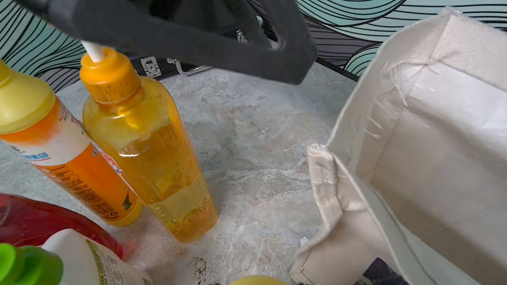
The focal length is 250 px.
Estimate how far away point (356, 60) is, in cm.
51.7
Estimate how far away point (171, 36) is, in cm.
7.8
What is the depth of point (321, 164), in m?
0.12
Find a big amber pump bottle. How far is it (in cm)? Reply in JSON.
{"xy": [130, 114], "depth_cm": 18.8}
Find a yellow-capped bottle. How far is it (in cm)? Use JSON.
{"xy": [19, 108], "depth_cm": 18.9}
